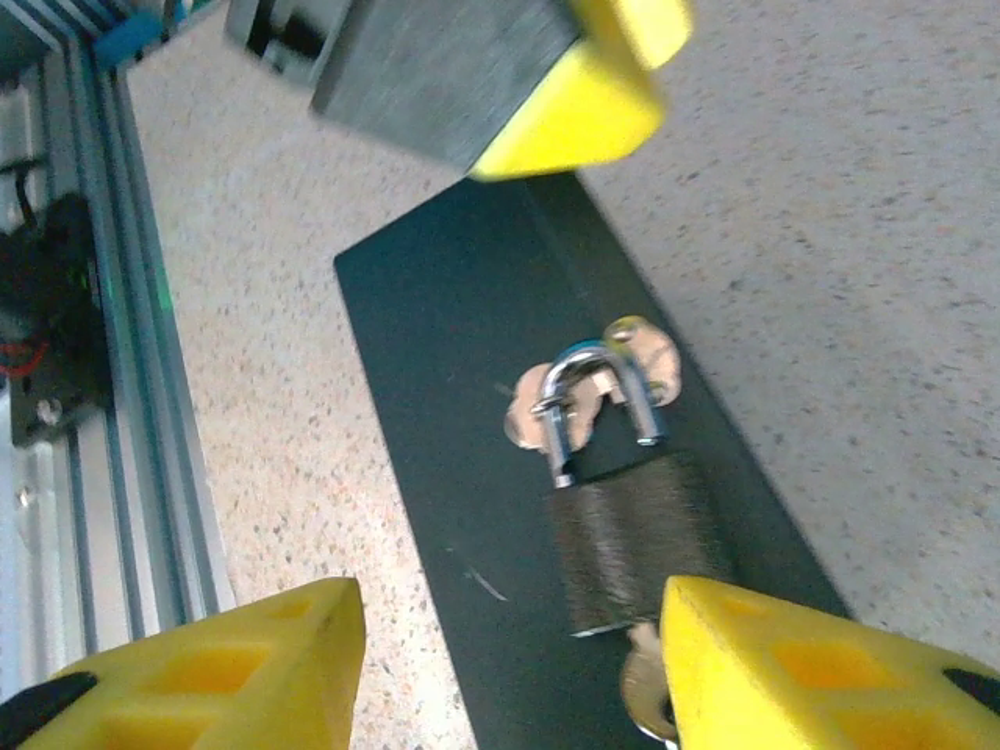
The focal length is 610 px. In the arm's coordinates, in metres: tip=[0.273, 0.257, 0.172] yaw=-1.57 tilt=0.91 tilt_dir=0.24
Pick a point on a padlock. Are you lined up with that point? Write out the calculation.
Padlock: pixel (633, 527)
Spot straight below the gripper: (561, 617)
Gap right in the image ≈ 0.017 m
Gap up in the image ≈ 0.016 m
Image right, in the arm's axes = (cos(yaw), sin(yaw)) = (cos(-1.57), sin(-1.57)) = (0.001, -1.000)
Image up, in the arm's axes = (-sin(yaw), cos(yaw)) = (1.000, 0.001)
Move = gap right × image right + gap up × image up = 0.017 × (0.001, -1.000) + 0.016 × (1.000, 0.001) = (0.016, -0.017) m
Goal = tip + move = (0.273, 0.257) + (0.016, -0.017) = (0.289, 0.240) m
Distance to move = √(0.016² + (-0.017)²) = 0.023 m
Lined up (within 0.02 m)? 0.023 ≥ 0.02, so no
